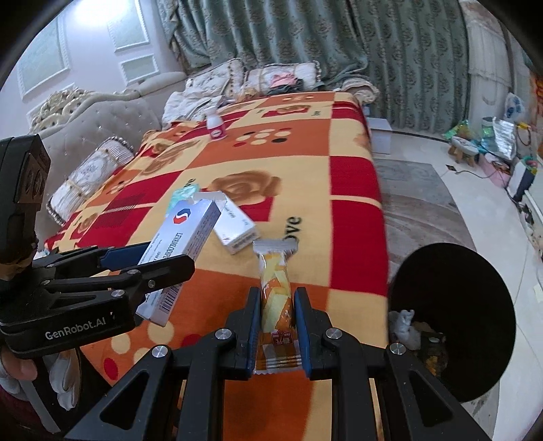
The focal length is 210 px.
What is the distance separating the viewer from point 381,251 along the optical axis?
0.206 m

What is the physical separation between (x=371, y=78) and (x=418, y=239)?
1502mm

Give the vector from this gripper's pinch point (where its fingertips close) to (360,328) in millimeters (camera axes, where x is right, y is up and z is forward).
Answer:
(74, -38, 28)

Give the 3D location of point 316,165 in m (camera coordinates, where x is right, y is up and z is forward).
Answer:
(0.074, 0.130, 0.336)

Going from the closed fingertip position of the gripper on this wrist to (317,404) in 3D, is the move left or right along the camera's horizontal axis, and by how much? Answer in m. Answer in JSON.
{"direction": "right", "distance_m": 0.032}

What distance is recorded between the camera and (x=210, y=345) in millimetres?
66

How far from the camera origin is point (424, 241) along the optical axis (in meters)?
0.718

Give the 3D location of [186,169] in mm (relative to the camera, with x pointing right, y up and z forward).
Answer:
(-205, 170, 448)

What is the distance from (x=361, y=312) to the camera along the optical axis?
16.6cm

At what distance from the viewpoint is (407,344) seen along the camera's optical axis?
26.2 centimetres

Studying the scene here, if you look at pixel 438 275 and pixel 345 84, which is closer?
pixel 438 275

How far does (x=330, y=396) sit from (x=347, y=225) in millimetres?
182

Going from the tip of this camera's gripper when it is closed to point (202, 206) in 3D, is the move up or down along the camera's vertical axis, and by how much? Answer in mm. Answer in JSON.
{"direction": "up", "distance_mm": 64}

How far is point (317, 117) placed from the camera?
0.526m

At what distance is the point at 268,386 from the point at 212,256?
0.159 meters

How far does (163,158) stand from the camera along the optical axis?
565 millimetres

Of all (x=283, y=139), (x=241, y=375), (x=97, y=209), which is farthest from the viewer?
(x=97, y=209)

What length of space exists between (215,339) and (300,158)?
355 millimetres

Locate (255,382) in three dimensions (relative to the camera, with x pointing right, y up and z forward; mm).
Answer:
(-15, -115, 143)

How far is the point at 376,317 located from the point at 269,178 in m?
0.264

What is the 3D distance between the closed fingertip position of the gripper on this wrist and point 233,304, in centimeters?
8.3

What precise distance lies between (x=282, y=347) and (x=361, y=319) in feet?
0.335

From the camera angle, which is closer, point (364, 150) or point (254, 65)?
point (364, 150)

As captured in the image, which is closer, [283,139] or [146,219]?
[146,219]

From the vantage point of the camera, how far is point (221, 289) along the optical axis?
0.211 meters

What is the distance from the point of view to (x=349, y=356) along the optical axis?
0.061m

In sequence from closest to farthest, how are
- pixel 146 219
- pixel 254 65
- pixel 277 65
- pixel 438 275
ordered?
pixel 438 275
pixel 146 219
pixel 277 65
pixel 254 65
